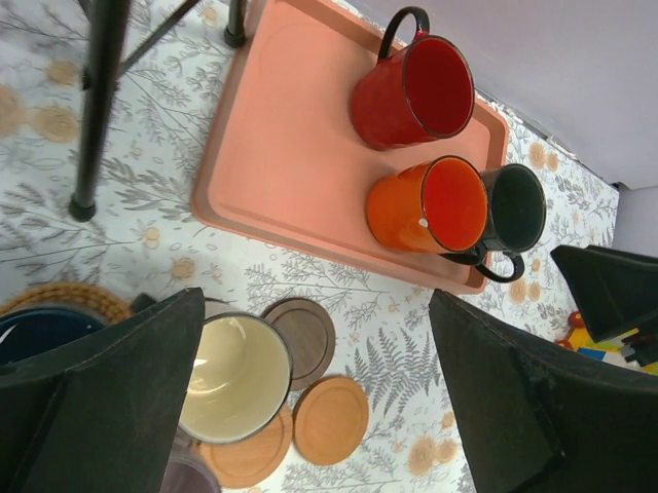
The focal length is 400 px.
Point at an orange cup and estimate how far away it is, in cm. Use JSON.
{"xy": [416, 211], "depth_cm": 34.7}
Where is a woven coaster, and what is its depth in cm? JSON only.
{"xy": [89, 297], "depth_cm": 30.4}
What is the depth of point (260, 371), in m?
0.323
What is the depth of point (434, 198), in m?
0.401
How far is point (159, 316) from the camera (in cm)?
11.2
